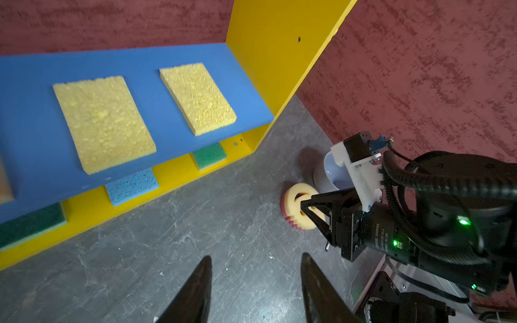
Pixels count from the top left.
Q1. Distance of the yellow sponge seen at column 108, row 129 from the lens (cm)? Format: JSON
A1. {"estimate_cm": 22.6}

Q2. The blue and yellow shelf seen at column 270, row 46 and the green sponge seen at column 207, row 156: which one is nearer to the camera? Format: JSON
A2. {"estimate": "blue and yellow shelf"}

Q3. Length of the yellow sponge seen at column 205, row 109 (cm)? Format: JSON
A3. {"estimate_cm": 12.4}

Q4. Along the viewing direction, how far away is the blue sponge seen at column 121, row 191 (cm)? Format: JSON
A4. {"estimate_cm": 31.8}

